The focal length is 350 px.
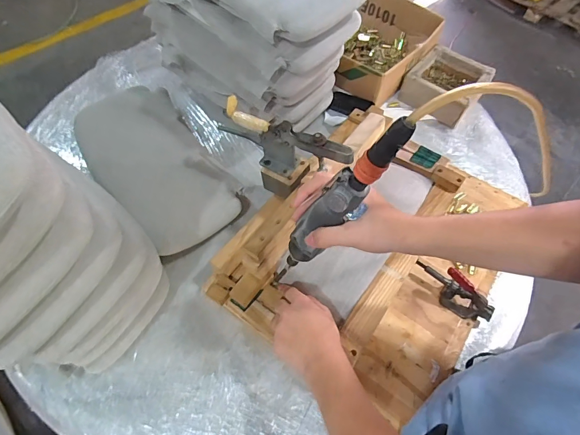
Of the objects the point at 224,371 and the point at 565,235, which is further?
the point at 224,371

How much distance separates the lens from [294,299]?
52.8cm

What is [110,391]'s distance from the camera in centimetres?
56.5

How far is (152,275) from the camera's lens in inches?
20.97

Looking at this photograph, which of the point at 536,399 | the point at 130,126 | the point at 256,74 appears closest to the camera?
the point at 536,399

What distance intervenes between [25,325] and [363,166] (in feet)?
1.240

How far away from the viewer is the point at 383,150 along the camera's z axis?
1.053 ft

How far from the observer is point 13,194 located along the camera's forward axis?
27.2 cm

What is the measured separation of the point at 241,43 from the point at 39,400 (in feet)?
2.225

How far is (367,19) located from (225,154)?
1.964 feet

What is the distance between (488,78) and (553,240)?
639 millimetres

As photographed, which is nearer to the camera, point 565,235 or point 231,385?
point 565,235

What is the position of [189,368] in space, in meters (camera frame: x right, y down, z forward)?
(-0.167, 0.252, 0.585)

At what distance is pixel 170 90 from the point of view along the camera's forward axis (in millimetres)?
944

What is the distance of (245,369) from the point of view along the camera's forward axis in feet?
1.936

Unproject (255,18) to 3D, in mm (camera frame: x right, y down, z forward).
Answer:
(-57, -329, 581)

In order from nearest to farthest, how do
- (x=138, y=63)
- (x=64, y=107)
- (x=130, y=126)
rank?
(x=130, y=126)
(x=64, y=107)
(x=138, y=63)

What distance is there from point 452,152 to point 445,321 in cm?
40.9

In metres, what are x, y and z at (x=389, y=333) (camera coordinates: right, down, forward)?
(0.171, 0.201, 0.605)

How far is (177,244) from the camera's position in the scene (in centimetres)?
64.5

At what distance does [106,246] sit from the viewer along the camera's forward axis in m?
0.415

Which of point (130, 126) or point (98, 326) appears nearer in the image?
point (98, 326)

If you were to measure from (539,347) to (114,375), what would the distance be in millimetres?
603
